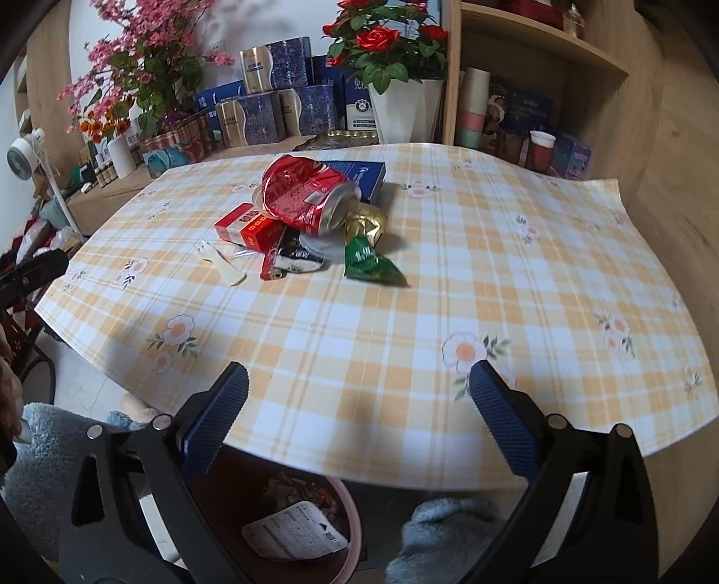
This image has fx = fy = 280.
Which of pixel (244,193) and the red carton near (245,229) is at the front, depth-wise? Should be the red carton near (245,229).
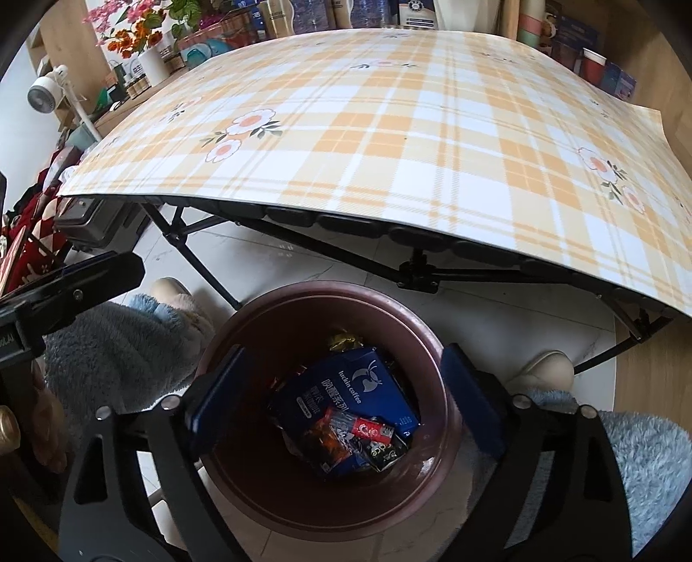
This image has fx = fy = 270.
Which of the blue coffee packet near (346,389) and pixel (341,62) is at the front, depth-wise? Should be pixel (341,62).
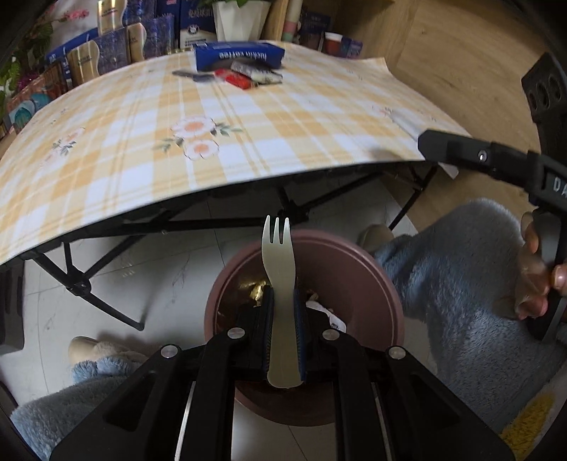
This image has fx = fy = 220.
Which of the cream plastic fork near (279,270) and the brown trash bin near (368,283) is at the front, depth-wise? Should be the cream plastic fork.
